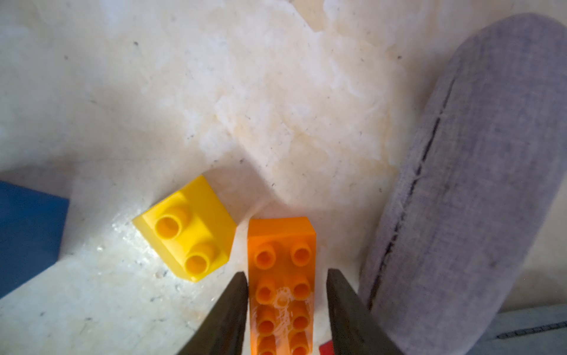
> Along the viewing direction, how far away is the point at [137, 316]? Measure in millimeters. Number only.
109
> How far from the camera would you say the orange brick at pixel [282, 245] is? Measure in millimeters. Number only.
90
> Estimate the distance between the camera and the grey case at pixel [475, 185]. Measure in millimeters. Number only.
79
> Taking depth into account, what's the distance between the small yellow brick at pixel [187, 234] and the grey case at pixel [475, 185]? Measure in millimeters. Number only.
115
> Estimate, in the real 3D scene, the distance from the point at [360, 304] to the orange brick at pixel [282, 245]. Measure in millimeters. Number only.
36
